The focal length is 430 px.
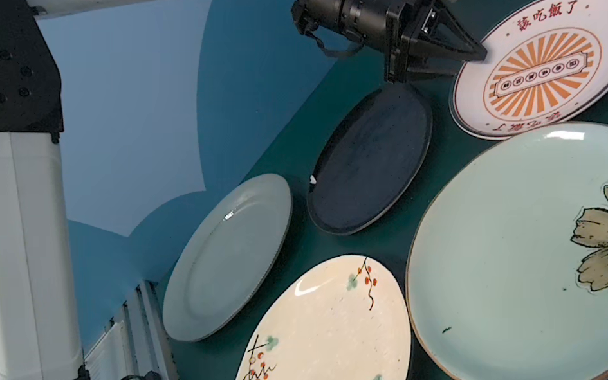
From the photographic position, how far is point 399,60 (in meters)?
0.45

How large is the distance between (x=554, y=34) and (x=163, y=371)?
0.57 meters

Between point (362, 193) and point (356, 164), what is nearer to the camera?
point (362, 193)

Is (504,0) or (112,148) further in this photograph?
(112,148)

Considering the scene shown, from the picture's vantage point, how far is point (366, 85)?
62.3cm

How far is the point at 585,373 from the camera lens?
20.6cm

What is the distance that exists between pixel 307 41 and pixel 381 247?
439 mm

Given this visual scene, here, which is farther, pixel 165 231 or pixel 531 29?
pixel 165 231

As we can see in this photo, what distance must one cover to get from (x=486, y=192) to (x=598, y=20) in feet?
0.65

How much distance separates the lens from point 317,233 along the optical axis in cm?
50.7

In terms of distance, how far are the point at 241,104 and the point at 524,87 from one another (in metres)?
0.47

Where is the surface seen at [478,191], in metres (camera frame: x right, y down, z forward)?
(0.146, 0.001, 0.338)

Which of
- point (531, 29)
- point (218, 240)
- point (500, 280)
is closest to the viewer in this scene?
point (500, 280)

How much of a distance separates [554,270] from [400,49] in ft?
0.88

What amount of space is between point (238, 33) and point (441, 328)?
21.89 inches

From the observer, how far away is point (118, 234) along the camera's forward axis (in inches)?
29.25

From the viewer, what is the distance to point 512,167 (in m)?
0.33

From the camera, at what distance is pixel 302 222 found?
54.3 centimetres

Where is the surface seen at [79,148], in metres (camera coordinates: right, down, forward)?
(-0.295, -0.051, 0.691)

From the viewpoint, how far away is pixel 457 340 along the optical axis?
0.918 ft

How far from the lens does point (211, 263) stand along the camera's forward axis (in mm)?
632

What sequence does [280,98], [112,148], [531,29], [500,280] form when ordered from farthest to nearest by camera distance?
[280,98]
[112,148]
[531,29]
[500,280]

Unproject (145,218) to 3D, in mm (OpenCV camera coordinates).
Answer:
(-232, 43, 748)
